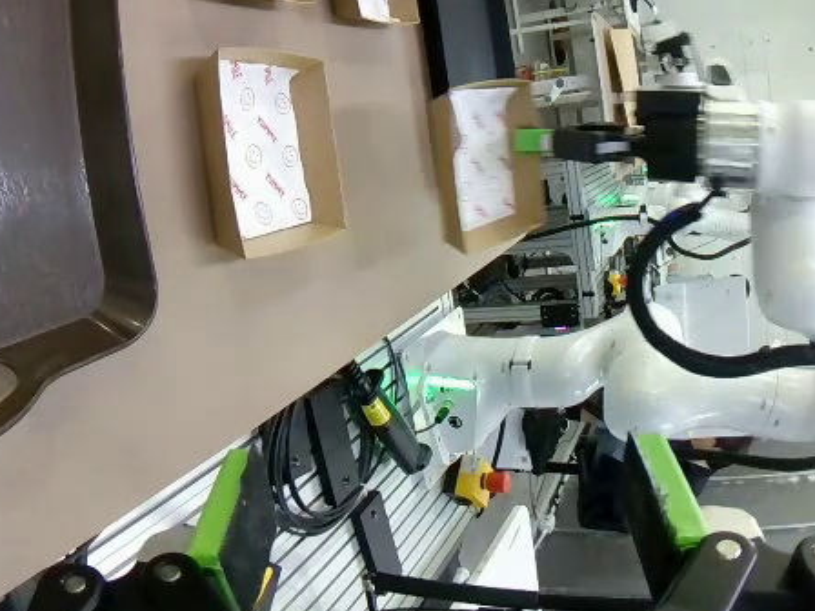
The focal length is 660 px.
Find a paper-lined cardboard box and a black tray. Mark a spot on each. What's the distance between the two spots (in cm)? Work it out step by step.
Paper-lined cardboard box: at (315, 153), depth ≈ 53.1 cm
Black tray: at (17, 240), depth ≈ 28.5 cm
Difference across the image ≈ 12.9 cm
Depth difference = 53.1 - 28.5 = 24.6 cm
Straight-line distance = √(difference across the image² + depth difference²) = √(12.9² + 24.6²) = 27.8 cm
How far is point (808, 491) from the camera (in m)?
3.544
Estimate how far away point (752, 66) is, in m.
4.292
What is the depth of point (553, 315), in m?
2.559
